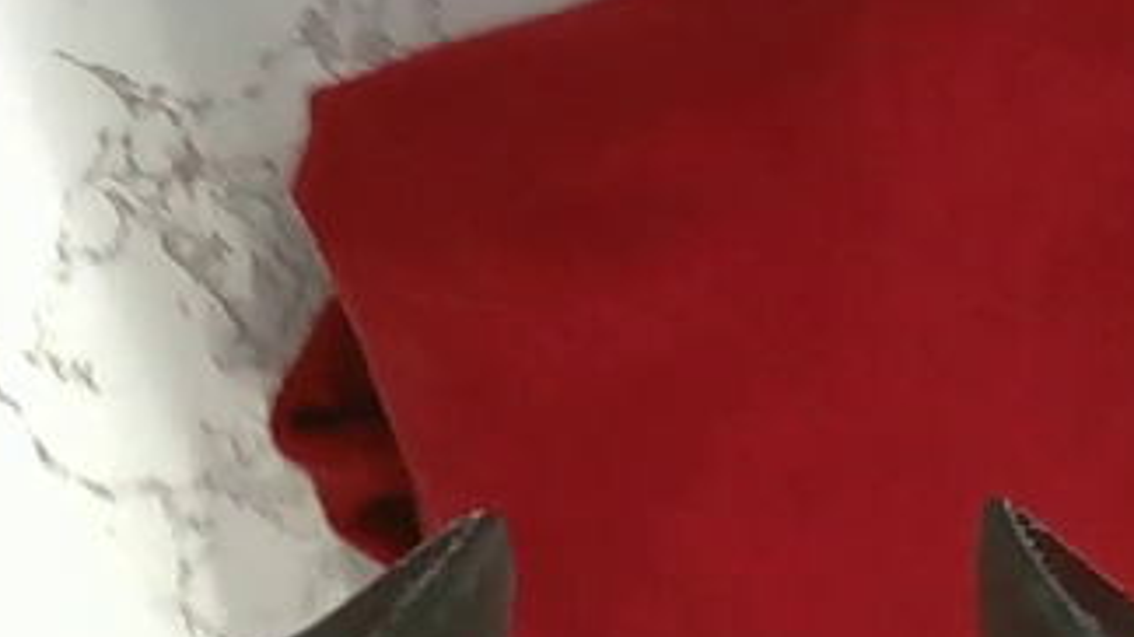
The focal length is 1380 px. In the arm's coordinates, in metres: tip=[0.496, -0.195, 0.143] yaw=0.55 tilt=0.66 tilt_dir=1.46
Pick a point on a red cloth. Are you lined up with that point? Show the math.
Red cloth: pixel (866, 225)
Going straight down, the gripper lands at: (546, 329)
Error right in the image ≈ 0.059 m
Error up in the image ≈ 0.007 m
Image right, in the arm's axes = (cos(yaw), sin(yaw)) = (cos(0.55), sin(0.55)) = (0.853, 0.523)
Image up, in the arm's axes = (-sin(yaw), cos(yaw)) = (-0.523, 0.853)
Move = error right * image right + error up * image up = 0.059 * (0.853, 0.523) + 0.007 * (-0.523, 0.853) = (0.047, 0.037) m
Target = tip + move = (0.496, -0.195) + (0.047, 0.037) = (0.543, -0.158) m
Distance to move = sqrt(0.047^2 + 0.037^2) = 0.060 m
Lined up (within 0.02 m)? 0.060 >= 0.02, so no
